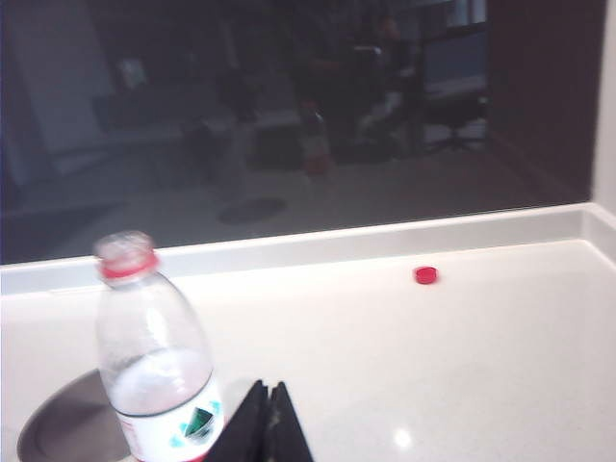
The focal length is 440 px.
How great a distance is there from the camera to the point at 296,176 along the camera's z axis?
694 mm

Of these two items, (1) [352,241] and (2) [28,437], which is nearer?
(2) [28,437]

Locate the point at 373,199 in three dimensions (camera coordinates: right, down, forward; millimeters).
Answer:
(97, -48, 702)

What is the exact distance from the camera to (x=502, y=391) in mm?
410

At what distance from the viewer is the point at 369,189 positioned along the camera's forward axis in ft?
2.283

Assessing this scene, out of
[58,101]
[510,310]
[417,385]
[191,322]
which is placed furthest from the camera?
[58,101]

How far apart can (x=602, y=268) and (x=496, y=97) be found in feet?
0.909

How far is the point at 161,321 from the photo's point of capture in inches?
10.02

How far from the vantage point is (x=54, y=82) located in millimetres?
653

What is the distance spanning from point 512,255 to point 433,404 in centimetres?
34.5

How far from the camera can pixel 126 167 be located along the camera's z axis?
69.8 cm

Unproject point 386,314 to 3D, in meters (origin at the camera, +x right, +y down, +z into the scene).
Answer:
(0.094, 0.109, 0.565)

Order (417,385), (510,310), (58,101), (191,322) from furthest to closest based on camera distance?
1. (58,101)
2. (510,310)
3. (417,385)
4. (191,322)

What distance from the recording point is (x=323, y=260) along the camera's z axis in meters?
0.716

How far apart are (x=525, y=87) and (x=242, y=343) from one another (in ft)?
1.740

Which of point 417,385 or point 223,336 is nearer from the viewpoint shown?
point 417,385

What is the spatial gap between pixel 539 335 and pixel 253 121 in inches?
18.71

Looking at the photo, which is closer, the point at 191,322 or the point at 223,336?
the point at 191,322

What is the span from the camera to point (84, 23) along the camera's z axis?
62.0cm

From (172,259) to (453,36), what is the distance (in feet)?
1.776

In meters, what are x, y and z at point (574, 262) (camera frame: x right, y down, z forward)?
(0.367, 0.046, 0.620)

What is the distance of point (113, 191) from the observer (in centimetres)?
71.2

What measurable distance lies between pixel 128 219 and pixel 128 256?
1.733 ft
